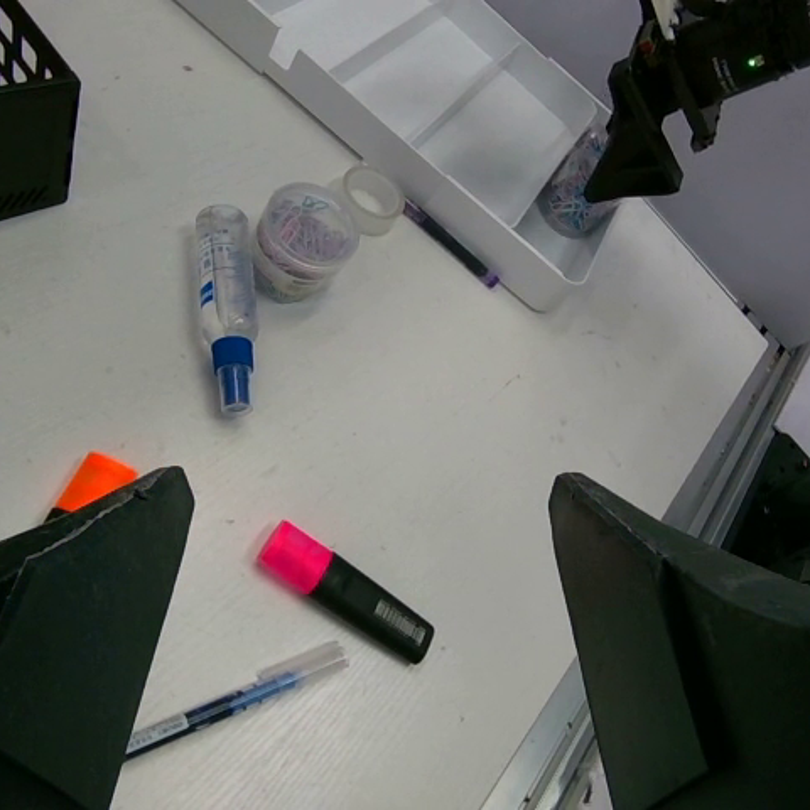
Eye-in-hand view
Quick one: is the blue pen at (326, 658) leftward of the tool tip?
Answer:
Yep.
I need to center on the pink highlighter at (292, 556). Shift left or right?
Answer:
Left.
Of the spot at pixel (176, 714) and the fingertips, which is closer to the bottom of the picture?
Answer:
The spot at pixel (176, 714).
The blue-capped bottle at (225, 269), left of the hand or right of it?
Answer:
Left.
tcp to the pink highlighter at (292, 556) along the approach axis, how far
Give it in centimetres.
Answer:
7.5 cm.
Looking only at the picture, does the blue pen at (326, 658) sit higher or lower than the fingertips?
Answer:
Lower.
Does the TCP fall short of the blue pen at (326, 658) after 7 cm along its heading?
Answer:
Nope.
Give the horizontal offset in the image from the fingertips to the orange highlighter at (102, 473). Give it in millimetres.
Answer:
Left: 132 mm.
